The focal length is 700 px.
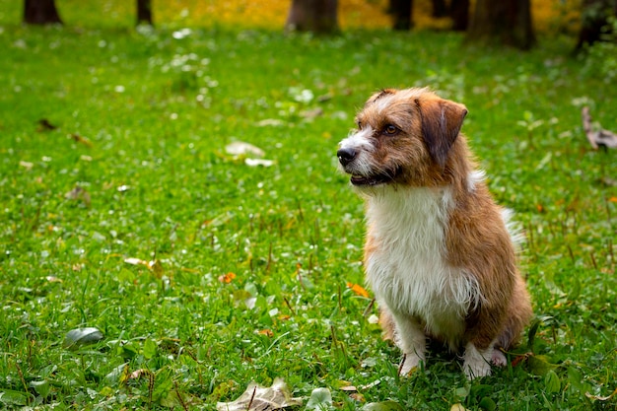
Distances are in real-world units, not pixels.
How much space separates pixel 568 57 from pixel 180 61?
8.63 m

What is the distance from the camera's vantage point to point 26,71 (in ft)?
41.7

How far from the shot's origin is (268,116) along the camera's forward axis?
9.88 meters

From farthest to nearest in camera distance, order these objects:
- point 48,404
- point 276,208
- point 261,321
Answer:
1. point 276,208
2. point 261,321
3. point 48,404

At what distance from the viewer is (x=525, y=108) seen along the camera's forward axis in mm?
10516

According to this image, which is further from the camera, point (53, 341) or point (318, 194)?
point (318, 194)

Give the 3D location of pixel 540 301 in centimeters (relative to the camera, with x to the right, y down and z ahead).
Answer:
(160, 66, 480)

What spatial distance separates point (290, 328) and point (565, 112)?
7341mm

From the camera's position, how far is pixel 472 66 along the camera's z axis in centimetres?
1388

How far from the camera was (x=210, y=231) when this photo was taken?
19.3ft

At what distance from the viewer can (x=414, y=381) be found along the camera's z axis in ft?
12.6

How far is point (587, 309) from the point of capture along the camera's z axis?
4684 millimetres

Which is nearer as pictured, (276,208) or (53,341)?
(53,341)

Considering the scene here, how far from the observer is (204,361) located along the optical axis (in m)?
3.88

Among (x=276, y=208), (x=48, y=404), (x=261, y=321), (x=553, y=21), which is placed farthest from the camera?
(x=553, y=21)

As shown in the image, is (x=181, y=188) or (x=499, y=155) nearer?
(x=181, y=188)

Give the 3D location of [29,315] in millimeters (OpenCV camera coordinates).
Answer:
(-1678, 663, 4180)

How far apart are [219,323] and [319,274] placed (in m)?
1.10

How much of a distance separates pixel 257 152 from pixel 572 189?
3396 millimetres

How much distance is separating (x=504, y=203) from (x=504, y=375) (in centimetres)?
314

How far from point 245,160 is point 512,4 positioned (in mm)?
9913

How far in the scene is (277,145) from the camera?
8352 millimetres

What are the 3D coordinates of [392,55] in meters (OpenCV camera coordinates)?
(1.87, -3.33, 15.46)
